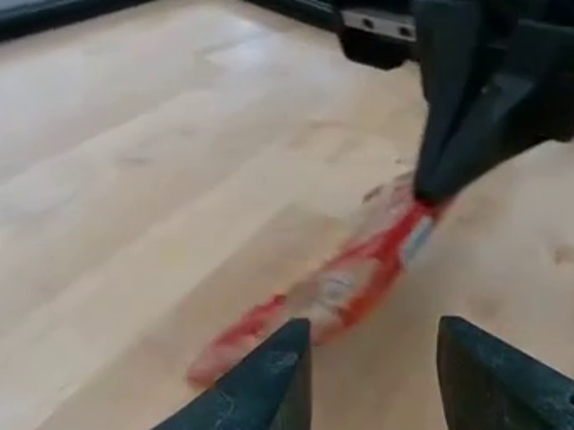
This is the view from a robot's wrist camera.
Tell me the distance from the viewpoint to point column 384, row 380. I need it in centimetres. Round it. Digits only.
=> 25
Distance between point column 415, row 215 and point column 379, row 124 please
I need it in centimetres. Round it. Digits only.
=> 24
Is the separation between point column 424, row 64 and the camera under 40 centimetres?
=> Yes.
